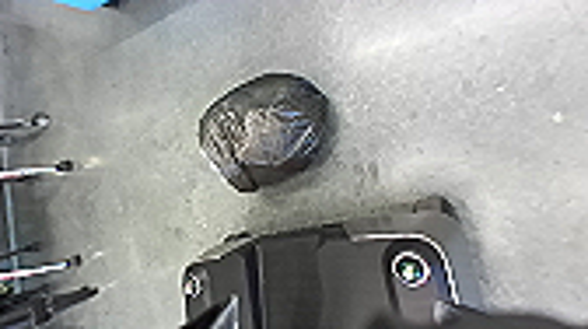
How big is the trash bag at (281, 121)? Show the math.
Physical size ≈ 31.4 cm
Edges: (214, 162), (322, 97)
Size in the image = √((322 − 214)² + (162 − 97)²) = 126 px
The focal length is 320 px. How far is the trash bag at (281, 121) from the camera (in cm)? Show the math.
Distance = focal length × physical size / size in the image = 320 × 31.4 / 126 = 79.7 cm
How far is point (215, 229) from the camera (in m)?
1.139
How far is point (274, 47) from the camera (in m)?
0.961
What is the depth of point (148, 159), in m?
1.317
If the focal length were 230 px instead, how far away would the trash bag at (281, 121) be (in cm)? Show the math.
Distance = focal length × physical size / size in the image = 230 × 31.4 / 126 = 57.3 cm
